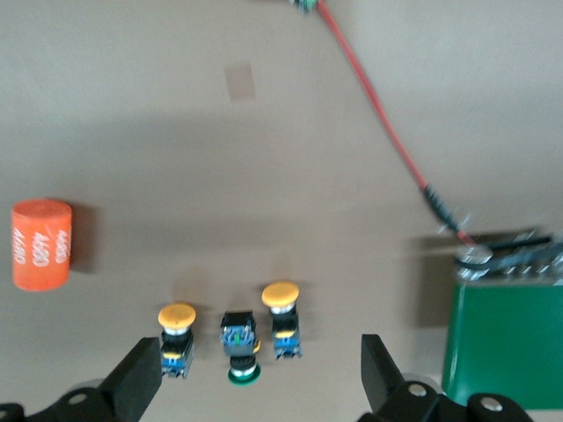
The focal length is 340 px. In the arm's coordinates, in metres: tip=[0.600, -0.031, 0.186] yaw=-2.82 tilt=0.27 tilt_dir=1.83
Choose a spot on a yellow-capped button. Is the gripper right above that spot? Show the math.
Yellow-capped button: pixel (282, 294)
Where the gripper would land: (277, 209)
Error right in the image: about 0.004 m
Error up in the image: about -0.085 m
Image right, in the arm's axes = (cos(yaw), sin(yaw)) = (cos(-2.82), sin(-2.82)) = (-0.949, -0.316)
Image up, in the arm's axes = (-sin(yaw), cos(yaw)) = (0.316, -0.949)
Move = error right * image right + error up * image up = 0.004 * (-0.949, -0.316) + (-0.085) * (0.316, -0.949) = (-0.031, 0.079) m
Target = tip + move = (0.600, -0.031) + (-0.031, 0.079) = (0.569, 0.048) m
Distance to move = sqrt((-0.031)^2 + 0.079^2) = 0.085 m
Lined up (within 0.02 m)? 0.085 >= 0.02, so no
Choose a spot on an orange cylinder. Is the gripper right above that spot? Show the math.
Orange cylinder: pixel (41, 221)
Where the gripper would land: (277, 209)
Error right in the image: about -0.214 m
Error up in the image: about 0.005 m (measured in the arm's xy plane; from this camera angle, the point appears below the landing spot)
Image right, in the arm's axes = (cos(yaw), sin(yaw)) = (cos(-2.82), sin(-2.82)) = (-0.949, -0.316)
Image up, in the arm's axes = (-sin(yaw), cos(yaw)) = (0.316, -0.949)
Move = error right * image right + error up * image up = -0.214 * (-0.949, -0.316) + 0.005 * (0.316, -0.949) = (0.205, 0.063) m
Target = tip + move = (0.600, -0.031) + (0.205, 0.063) = (0.805, 0.032) m
Distance to move = sqrt(0.205^2 + 0.063^2) = 0.214 m
Lined up (within 0.02 m)? 0.214 >= 0.02, so no
